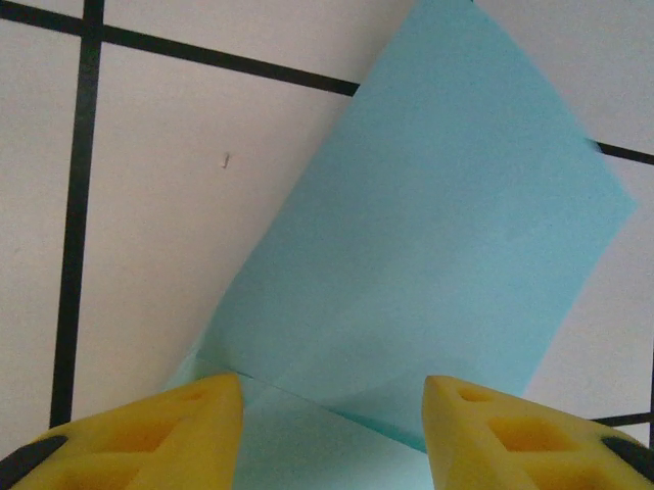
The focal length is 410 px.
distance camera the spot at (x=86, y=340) 8.8 centimetres
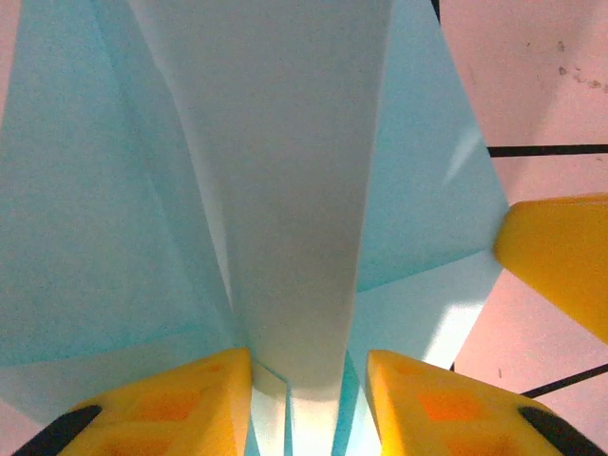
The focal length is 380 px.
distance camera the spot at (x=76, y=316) 9.2 centimetres
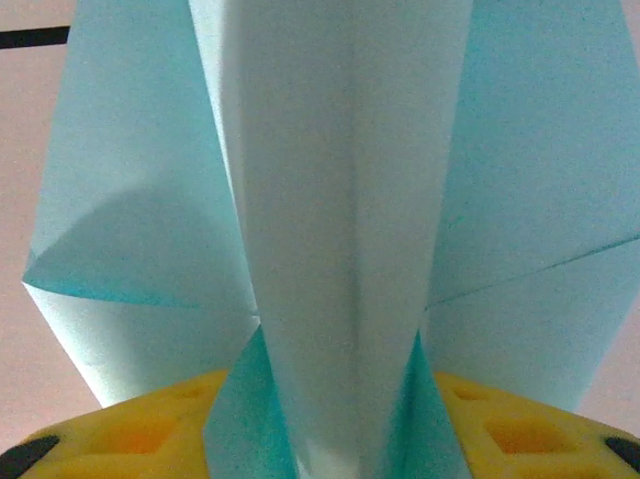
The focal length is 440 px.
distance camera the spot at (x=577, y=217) 9.0 centimetres
